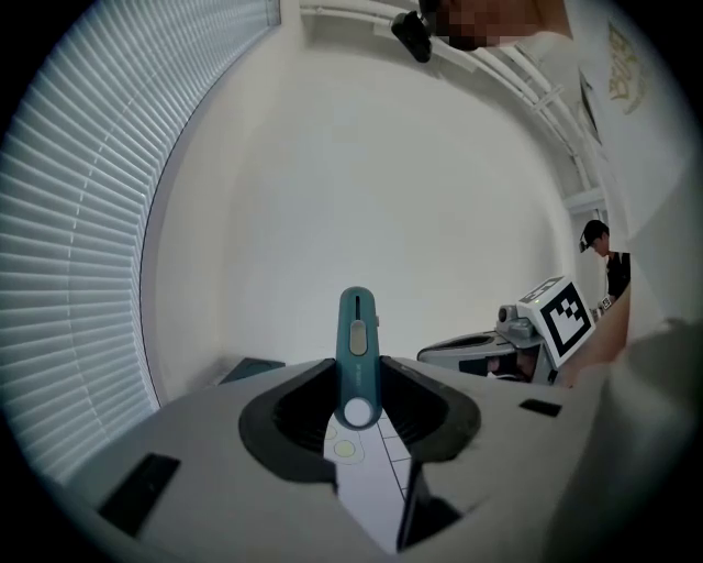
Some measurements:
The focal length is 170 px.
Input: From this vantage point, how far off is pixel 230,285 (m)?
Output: 0.490m
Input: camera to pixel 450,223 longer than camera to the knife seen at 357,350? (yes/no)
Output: yes
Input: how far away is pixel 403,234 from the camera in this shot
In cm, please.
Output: 58.6cm
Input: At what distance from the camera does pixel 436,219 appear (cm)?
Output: 60.9cm
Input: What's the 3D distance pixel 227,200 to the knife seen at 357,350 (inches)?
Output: 26.0in
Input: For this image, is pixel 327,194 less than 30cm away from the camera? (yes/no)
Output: no
